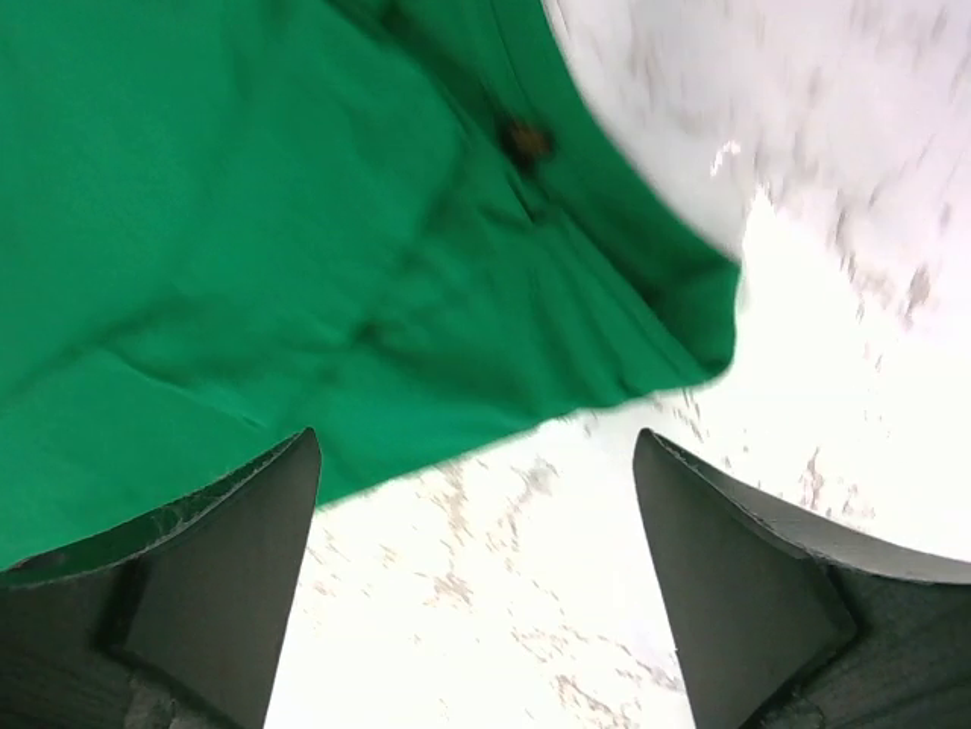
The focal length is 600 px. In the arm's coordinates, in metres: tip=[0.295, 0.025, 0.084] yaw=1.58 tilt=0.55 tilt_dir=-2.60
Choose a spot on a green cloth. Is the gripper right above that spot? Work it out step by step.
Green cloth: pixel (270, 227)
Spot straight below the gripper: (538, 343)
Offset right in the image ≈ -0.108 m
Offset up in the image ≈ 0.037 m
Image right, in the arm's axes = (cos(yaw), sin(yaw)) = (cos(1.58), sin(1.58)) = (-0.009, 1.000)
Image up, in the arm's axes = (-sin(yaw), cos(yaw)) = (-1.000, -0.009)
Move = offset right · image right + offset up · image up = -0.108 · (-0.009, 1.000) + 0.037 · (-1.000, -0.009) = (-0.036, -0.108) m
New position = tip + move = (0.295, 0.025) + (-0.036, -0.108) = (0.259, -0.083) m
Length of the move = √((-0.036)² + (-0.108)²) = 0.114 m
Lined up (within 0.02 m)? 0.114 ≥ 0.02, so no
